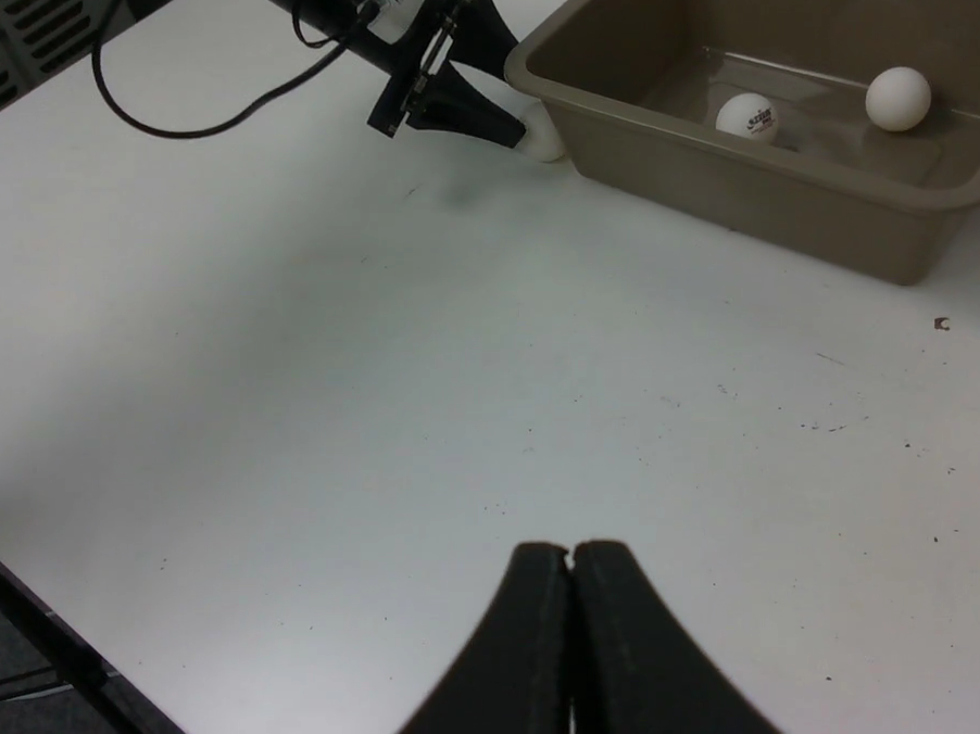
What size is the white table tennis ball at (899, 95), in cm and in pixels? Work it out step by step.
True span ≈ 4.0 cm
Endpoints: (899, 67), (899, 130)
Span in pixels = 130 - 67 = 63 px
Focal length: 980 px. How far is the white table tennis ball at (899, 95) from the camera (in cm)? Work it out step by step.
Depth = focal length × true span / span in pixels = 980 × 4.0 / 63 = 62.2 cm
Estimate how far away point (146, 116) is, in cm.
82.0
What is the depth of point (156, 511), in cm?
54.7
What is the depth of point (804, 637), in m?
0.444
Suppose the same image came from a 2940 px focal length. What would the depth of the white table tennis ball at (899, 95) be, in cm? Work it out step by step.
Depth = focal length × true span / span in pixels = 2940 × 4.0 / 63 = 186.7 cm
